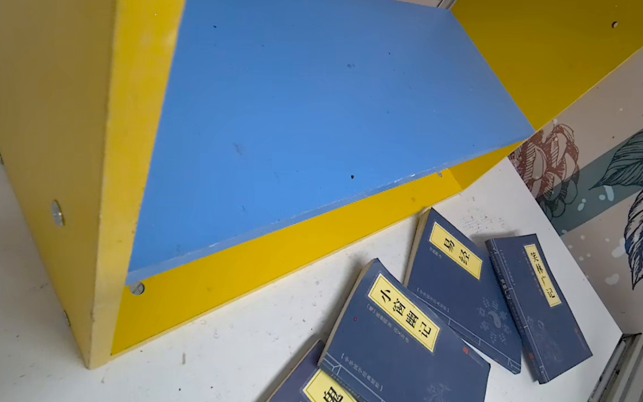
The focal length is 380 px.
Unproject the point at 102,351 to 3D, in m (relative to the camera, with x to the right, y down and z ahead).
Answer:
(-0.133, 0.087, 0.243)

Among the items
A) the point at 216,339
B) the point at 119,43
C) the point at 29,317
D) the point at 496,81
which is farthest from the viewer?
the point at 496,81

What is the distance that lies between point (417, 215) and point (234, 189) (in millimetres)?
344

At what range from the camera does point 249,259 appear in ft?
1.142

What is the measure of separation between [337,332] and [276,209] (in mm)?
164

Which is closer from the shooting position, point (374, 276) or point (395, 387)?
point (395, 387)

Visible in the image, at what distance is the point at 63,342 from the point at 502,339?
1.471 feet

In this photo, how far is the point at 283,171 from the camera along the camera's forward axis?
9.47 inches

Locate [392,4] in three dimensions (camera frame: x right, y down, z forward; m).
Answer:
(0.083, -0.208, 0.443)

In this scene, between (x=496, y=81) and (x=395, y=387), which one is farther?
(x=496, y=81)

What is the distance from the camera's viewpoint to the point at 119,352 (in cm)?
27.1

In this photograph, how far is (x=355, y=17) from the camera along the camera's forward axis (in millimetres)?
383

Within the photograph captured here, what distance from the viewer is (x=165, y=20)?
8.0 cm

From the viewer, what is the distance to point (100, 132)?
0.328ft

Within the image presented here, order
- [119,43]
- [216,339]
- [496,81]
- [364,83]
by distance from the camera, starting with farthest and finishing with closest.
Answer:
1. [496,81]
2. [364,83]
3. [216,339]
4. [119,43]

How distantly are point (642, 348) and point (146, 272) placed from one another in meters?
0.825

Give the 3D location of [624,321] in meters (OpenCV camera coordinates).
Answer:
(0.588, 0.218, 0.664)

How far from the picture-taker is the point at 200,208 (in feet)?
0.664

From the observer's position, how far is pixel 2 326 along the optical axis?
0.855ft

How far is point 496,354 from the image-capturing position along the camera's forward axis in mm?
435

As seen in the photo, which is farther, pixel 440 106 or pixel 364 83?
pixel 440 106

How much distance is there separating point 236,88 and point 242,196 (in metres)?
0.078

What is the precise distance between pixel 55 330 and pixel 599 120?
2.653ft
